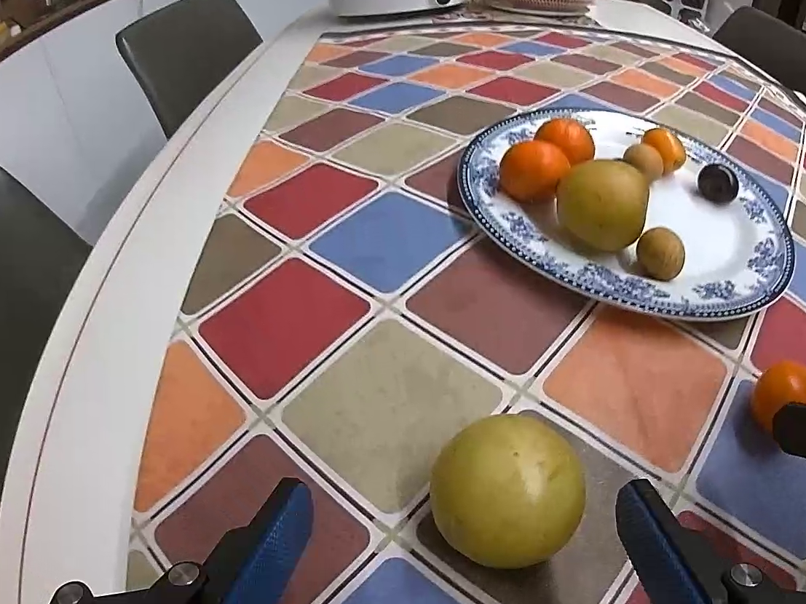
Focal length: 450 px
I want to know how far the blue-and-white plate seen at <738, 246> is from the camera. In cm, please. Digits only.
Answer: 23
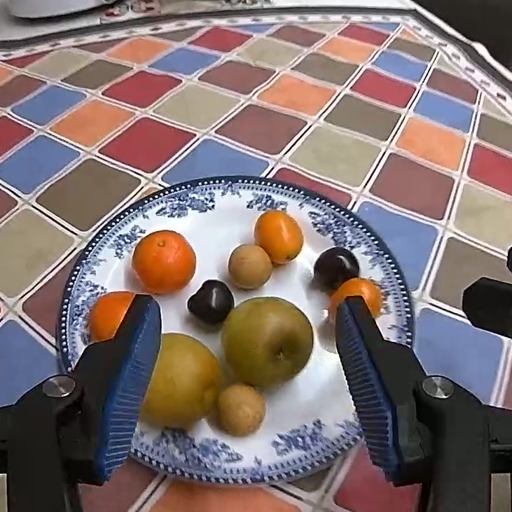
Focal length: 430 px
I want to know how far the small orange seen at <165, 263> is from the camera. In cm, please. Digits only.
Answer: 25
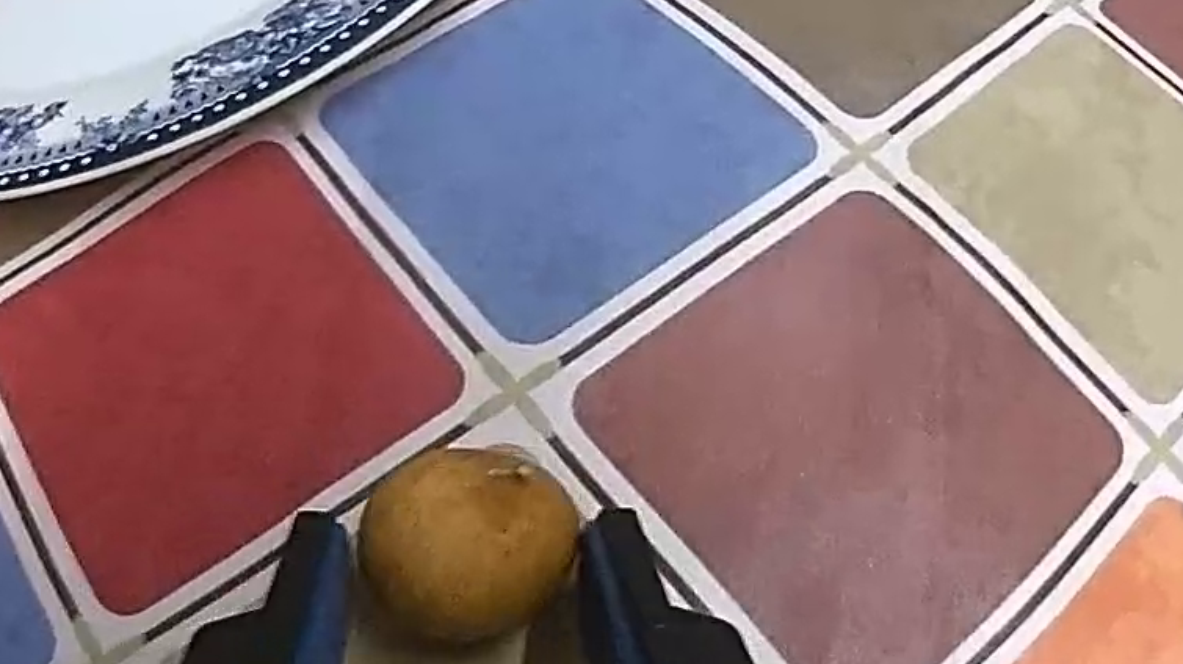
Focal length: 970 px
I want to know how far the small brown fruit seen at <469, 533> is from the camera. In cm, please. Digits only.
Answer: 11
